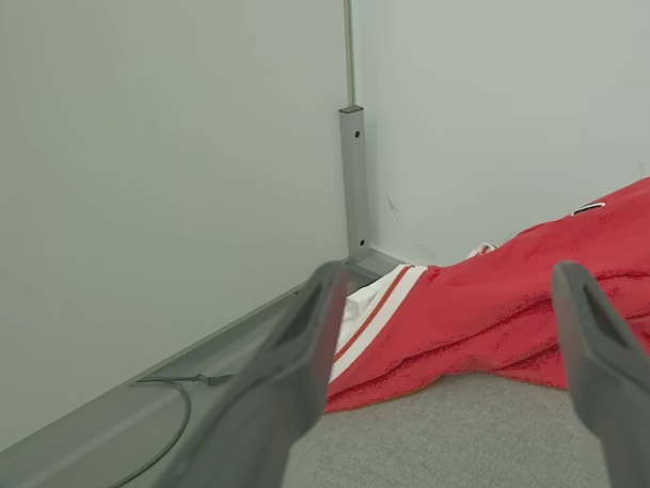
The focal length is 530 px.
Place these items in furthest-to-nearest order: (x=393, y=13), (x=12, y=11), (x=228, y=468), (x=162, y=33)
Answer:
(x=393, y=13)
(x=162, y=33)
(x=12, y=11)
(x=228, y=468)

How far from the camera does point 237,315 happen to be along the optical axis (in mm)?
899

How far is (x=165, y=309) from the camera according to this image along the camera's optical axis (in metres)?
0.81

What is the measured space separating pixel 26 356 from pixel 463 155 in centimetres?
64.6

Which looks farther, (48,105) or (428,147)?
(428,147)

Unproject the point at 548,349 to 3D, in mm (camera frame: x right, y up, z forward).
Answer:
(152, -74, 341)

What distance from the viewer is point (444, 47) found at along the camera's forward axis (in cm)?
77.7

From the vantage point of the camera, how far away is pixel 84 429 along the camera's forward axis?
2.733 feet

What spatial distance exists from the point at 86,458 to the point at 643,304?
0.78 meters

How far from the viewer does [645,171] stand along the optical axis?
0.61 m

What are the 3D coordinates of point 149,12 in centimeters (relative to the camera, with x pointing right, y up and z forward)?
(-20.5, 27.5, 65.9)

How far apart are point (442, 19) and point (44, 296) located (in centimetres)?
64.4

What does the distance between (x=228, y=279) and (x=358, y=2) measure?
501 millimetres

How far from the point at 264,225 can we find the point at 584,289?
31.46 inches

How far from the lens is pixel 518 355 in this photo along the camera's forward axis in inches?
13.19

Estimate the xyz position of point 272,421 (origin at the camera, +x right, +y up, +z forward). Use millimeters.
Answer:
(-7, -25, 77)

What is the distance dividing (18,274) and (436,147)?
59.0 cm

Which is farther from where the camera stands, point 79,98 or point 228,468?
point 79,98

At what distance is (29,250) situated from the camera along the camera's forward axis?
0.66m

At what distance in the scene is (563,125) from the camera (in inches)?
26.72

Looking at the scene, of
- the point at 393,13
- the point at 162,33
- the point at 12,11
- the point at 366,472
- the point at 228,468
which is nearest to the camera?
the point at 228,468

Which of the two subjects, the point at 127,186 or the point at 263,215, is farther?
the point at 263,215

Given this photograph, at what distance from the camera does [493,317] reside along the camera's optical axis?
341 mm
